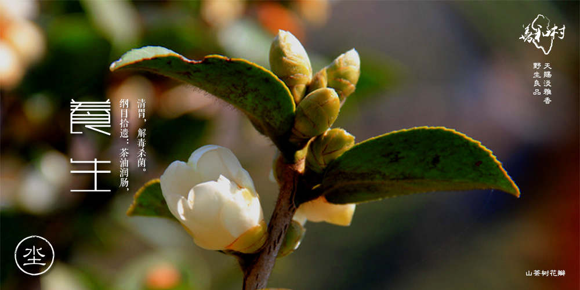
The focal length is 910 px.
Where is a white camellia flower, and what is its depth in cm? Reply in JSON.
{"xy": [215, 200], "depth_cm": 23.8}
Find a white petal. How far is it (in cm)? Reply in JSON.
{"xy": [207, 215], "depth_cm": 23.8}
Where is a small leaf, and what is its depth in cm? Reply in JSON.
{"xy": [414, 167], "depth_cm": 24.2}
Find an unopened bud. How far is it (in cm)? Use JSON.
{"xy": [290, 64], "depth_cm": 24.9}
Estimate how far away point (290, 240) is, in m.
0.256
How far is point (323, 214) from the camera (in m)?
0.277
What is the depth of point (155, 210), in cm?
28.0
